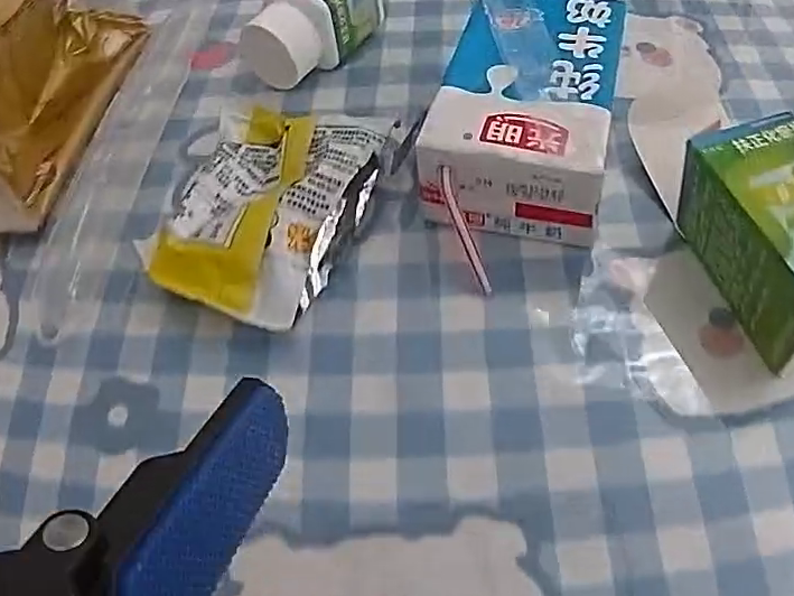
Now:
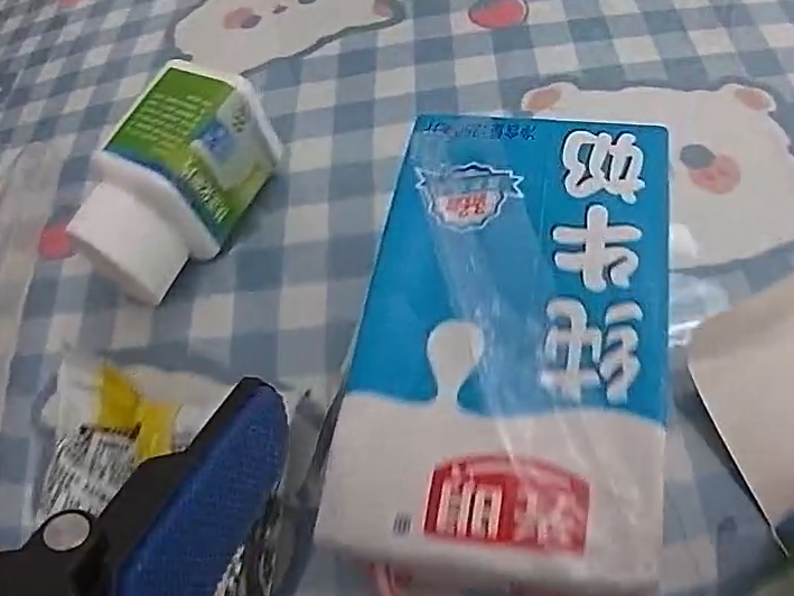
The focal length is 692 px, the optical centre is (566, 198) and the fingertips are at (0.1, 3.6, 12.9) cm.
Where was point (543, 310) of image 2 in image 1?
[550, 63]
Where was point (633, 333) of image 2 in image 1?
[597, 75]
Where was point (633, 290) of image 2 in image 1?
[599, 59]
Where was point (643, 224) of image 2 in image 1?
[607, 36]
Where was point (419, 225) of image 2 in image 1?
[485, 27]
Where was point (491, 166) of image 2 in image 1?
[526, 6]
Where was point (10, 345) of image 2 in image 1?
[165, 112]
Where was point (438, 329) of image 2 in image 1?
[493, 67]
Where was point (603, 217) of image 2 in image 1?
[585, 31]
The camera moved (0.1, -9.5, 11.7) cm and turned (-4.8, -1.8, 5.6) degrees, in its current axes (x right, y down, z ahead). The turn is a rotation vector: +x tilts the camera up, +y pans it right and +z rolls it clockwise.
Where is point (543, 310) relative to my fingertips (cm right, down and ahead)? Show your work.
Same point in image 1: (550, 63)
Lens distortion: small
Corrected for the turn = (550, 63) rotated by (4.8, 1.8, -5.6) degrees = (555, 3)
Parallax in y = 3 − 310 = -307 px
Pixels from centre = 3 − 198 = -195 px
Depth = (focal length × move down − pixels from centre × move ahead) ÷ parallax = (692 × (-9.5) − (-195) × 11.7) ÷ (-307) = (-6574 − (-2281.5)) ÷ (-307) = -4292.5 ÷ (-307) = 14.0 cm
Right of the camera = (x − centre x) × depth ÷ focal length = (543 − 566) × 14.0 ÷ 692 = -0.5 cm
Down from the camera = (y − centre y) × depth ÷ focal length = (310 − 198) × 14.0 ÷ 692 = 2.3 cm
From the fingertips = (right, down, depth) − fingertips = (-0.5, 2.3, 14.0) − (0.1, 3.6, 12.9) = (-0.6, -1.3, 1.1) cm
Is that point where the fingertips would close? maybe
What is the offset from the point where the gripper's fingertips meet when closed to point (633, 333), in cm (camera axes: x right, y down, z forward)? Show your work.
Same point in image 1: (597, 75)
Lens distortion: small
Corrected for the turn = (597, 75) rotated by (4.8, 1.8, -5.6) degrees = (604, 10)
Parallax in y = 10 − 333 = -323 px
Pixels from centre = 10 − 198 = -188 px
Depth = (focal length × move down − pixels from centre × move ahead) ÷ parallax = (692 × (-9.5) − (-188) × 11.7) ÷ (-323) = (-6574 − (-2199.6)) ÷ (-323) = -4374.4 ÷ (-323) = 13.5 cm
Right of the camera = (x − centre x) × depth ÷ focal length = (633 − 566) × 13.5 ÷ 692 = 1.3 cm
Down from the camera = (y − centre y) × depth ÷ focal length = (333 − 198) × 13.5 ÷ 692 = 2.6 cm
From the fingertips = (right, down, depth) − fingertips = (1.3, 2.6, 13.5) − (0.1, 3.6, 12.9) = (1.2, -1.0, 0.6) cm
Is that point where the fingertips would close? maybe
